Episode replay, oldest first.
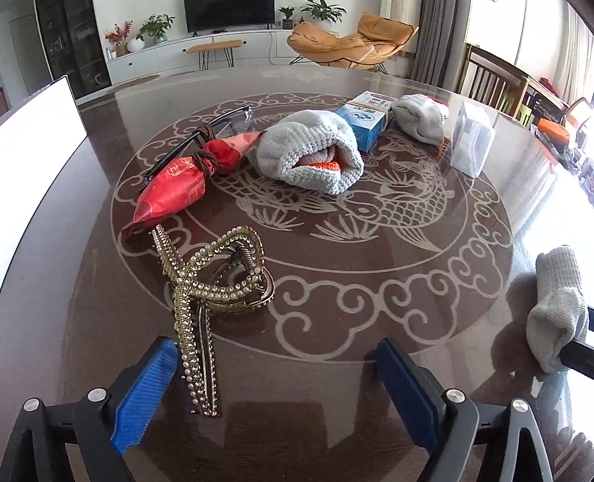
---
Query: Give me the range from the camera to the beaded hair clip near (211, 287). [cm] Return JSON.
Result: {"answer_cm": 10.4}
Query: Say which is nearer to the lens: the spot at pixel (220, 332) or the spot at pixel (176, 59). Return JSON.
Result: {"answer": "spot at pixel (220, 332)"}
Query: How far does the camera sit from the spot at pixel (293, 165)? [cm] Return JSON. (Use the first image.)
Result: {"answer_cm": 16.0}
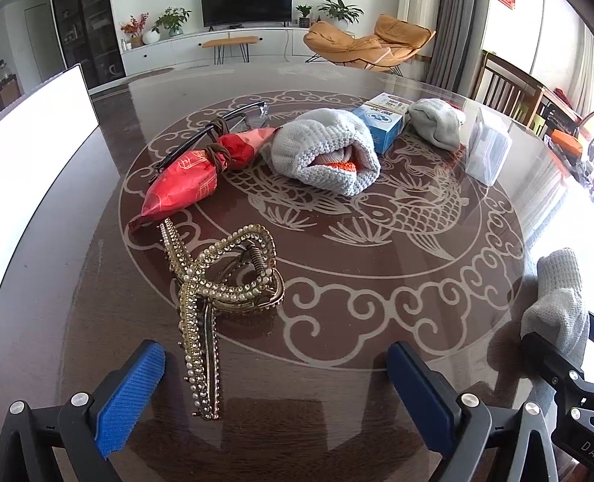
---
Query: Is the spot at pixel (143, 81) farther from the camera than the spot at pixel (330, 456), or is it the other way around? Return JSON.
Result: {"answer": "spot at pixel (143, 81)"}
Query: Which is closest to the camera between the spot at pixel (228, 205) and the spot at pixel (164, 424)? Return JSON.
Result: {"answer": "spot at pixel (164, 424)"}
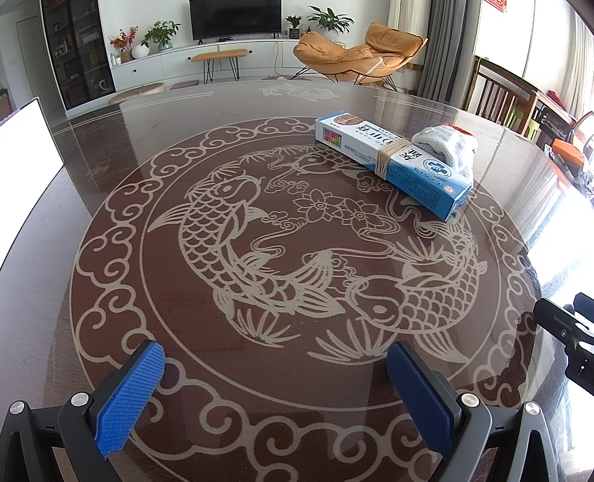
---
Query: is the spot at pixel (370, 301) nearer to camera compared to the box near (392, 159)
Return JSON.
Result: {"answer": true}
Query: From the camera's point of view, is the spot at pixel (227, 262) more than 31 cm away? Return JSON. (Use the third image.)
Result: {"answer": false}
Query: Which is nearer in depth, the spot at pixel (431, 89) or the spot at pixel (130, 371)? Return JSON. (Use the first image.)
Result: {"answer": "spot at pixel (130, 371)"}
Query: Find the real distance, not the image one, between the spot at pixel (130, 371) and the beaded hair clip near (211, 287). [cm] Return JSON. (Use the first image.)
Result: {"answer_cm": 4.8}
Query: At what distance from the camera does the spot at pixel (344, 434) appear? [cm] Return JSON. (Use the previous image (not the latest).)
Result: {"answer_cm": 8.9}
